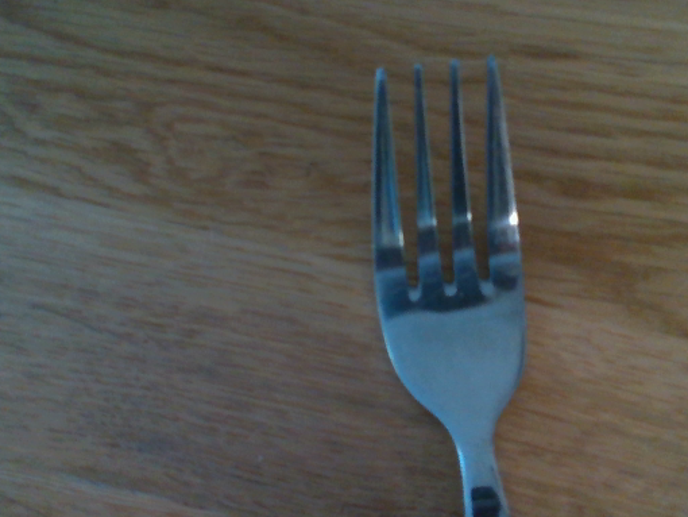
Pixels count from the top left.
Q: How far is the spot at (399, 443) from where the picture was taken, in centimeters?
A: 16.2
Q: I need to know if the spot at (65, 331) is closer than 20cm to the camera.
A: Yes
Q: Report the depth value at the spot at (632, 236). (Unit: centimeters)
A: 16.9
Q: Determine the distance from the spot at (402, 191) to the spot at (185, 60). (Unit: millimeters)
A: 54
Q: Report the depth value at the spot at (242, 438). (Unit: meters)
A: 0.162
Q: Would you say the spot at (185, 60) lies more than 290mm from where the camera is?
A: No
